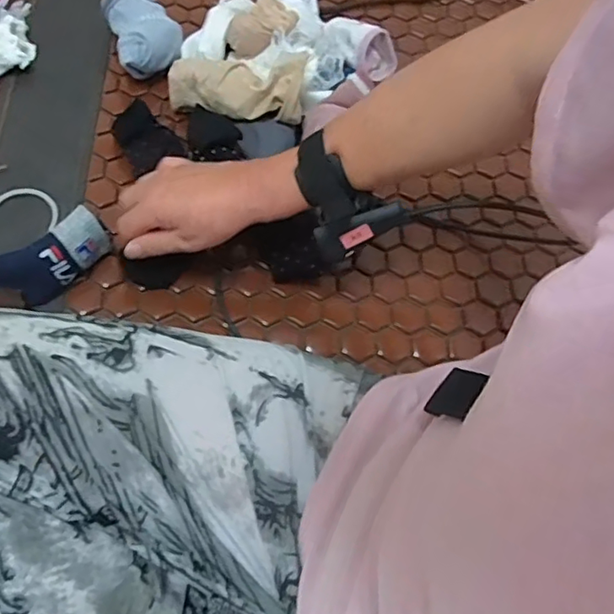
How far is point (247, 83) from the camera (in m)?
0.550
